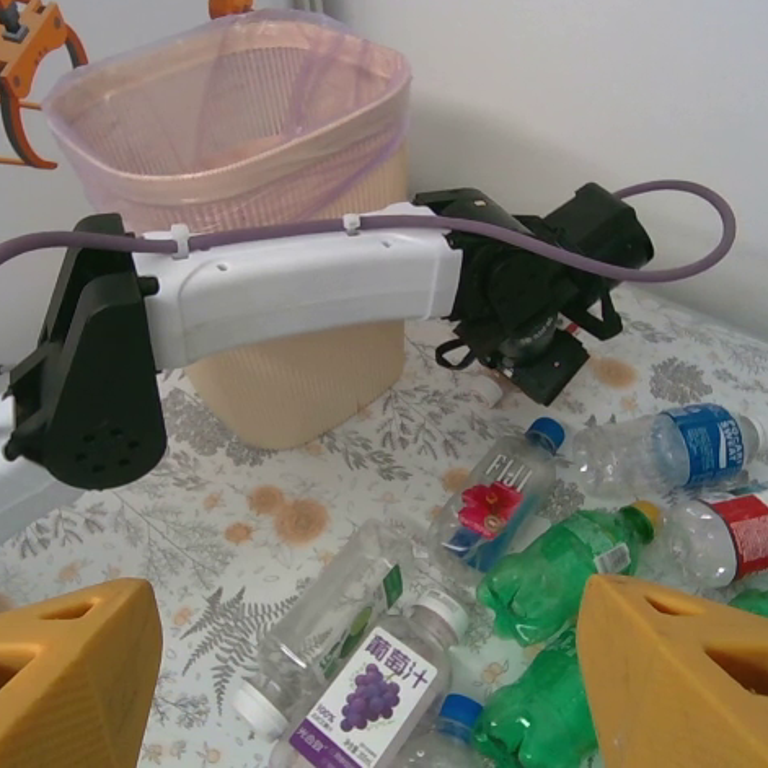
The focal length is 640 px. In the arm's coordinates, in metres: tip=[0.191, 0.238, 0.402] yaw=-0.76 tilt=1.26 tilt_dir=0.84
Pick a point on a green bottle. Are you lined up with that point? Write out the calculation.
Green bottle: at (532, 589)
Spot straight below the gripper: below the picture
Gap right in the picture ≈ 0.079 m
Gap up in the picture ≈ 0.167 m
Picture right, in the arm's axes = (cos(yaw), sin(yaw)) = (cos(-0.76), sin(-0.76)) = (0.725, -0.689)
Picture up, in the arm's axes = (-sin(yaw), cos(yaw)) = (0.689, 0.725)
Move = gap right · picture right + gap up · picture up = 0.079 · (0.725, -0.689) + 0.167 · (0.689, 0.725) = (0.172, 0.067) m
Goal = tip + move = (0.191, 0.238) + (0.172, 0.067) = (0.363, 0.305) m
Length of the move = √(0.172² + 0.067²) = 0.185 m
Lined up (within 0.02 m)? 0.185 ≥ 0.02, so no
